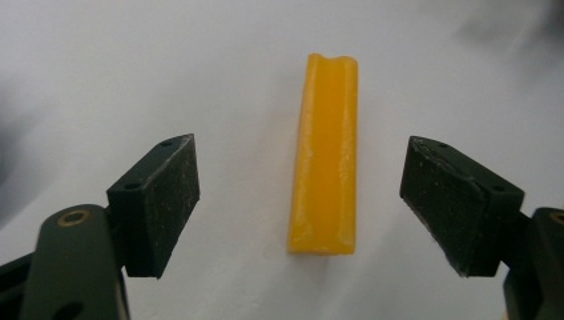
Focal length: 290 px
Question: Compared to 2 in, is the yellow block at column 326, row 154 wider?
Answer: No

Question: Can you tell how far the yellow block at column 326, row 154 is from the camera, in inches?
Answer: 5.6 in

